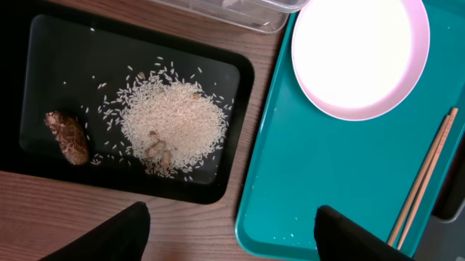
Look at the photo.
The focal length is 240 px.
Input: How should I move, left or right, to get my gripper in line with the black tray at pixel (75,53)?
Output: left
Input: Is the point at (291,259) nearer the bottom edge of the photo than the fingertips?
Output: yes
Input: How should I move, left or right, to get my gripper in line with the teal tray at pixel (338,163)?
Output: right
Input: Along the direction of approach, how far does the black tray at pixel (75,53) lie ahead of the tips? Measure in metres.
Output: 0.216 metres
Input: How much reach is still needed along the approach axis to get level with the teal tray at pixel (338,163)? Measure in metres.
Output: 0.221 metres
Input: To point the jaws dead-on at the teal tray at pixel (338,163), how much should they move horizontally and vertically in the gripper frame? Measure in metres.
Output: right 0.155 metres, down 0.124 metres
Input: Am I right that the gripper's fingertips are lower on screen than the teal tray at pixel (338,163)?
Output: yes
